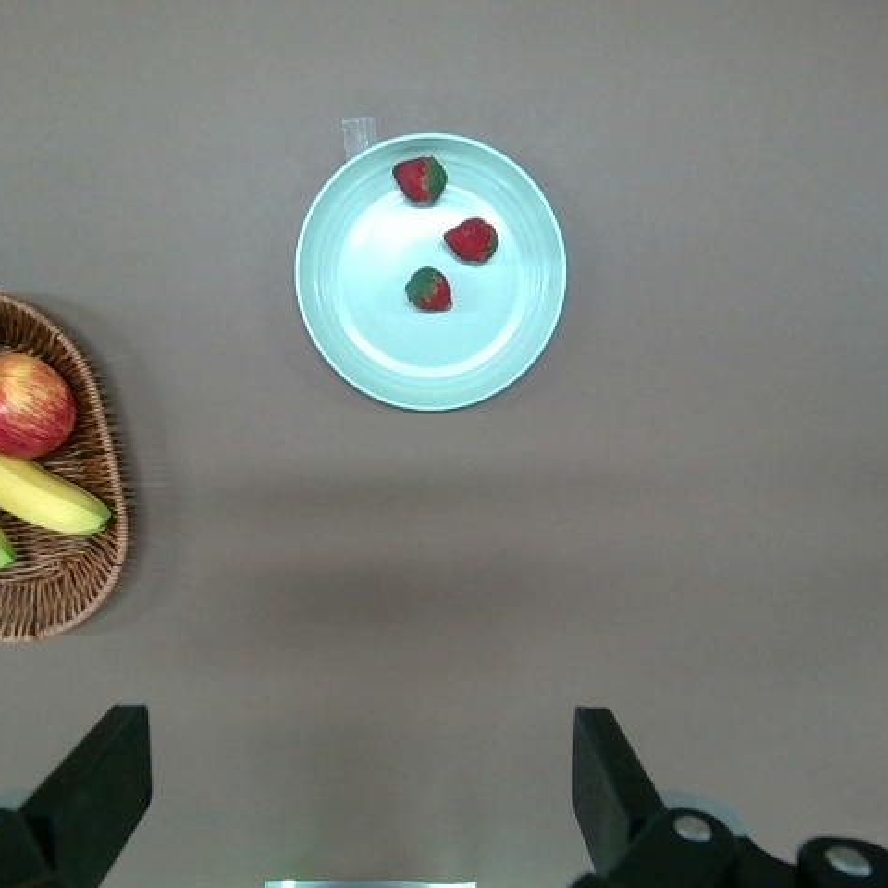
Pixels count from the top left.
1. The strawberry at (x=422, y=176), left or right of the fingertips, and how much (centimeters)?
right 1.9
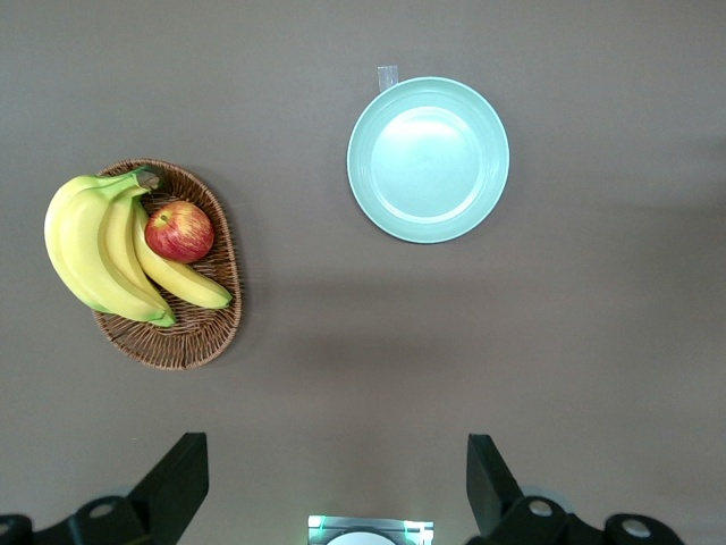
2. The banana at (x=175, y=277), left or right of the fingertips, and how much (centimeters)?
left 22.8
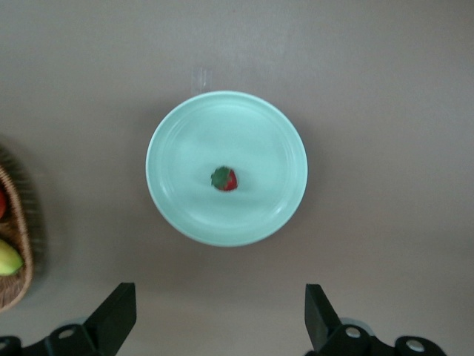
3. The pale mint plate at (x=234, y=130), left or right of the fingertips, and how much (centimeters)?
right 0.4
